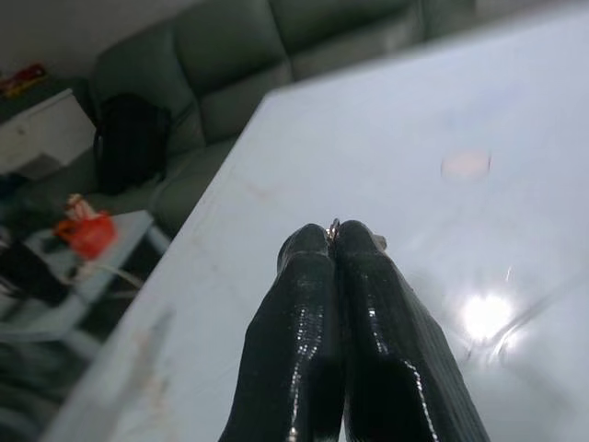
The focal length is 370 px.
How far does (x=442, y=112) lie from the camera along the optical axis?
0.485 metres

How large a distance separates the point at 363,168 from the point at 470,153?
122 mm

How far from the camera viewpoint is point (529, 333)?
24.4cm

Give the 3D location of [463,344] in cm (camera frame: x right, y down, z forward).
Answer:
(11.5, 8.6, 25.7)

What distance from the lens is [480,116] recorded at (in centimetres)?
44.2

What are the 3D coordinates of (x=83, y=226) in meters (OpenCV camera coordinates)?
(-0.637, 0.023, 1.110)

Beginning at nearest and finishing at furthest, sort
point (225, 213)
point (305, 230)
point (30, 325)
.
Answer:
point (305, 230), point (225, 213), point (30, 325)

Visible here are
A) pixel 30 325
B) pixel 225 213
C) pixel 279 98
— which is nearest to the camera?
pixel 225 213

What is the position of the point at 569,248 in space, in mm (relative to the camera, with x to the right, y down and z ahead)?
(201, 21, 275)

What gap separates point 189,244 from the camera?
1.640 ft

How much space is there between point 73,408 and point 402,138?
1.545ft

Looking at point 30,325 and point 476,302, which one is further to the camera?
point 30,325

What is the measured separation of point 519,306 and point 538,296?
0.015 metres

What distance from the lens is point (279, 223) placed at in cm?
45.1

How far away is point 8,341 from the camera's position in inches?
39.90

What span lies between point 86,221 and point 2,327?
360 millimetres

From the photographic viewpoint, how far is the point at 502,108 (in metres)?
0.436

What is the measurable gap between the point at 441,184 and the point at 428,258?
3.87 inches

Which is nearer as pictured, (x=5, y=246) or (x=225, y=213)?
(x=225, y=213)

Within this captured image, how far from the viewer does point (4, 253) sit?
0.884 metres

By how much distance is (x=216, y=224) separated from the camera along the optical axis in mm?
508

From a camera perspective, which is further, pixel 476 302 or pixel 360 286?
pixel 476 302
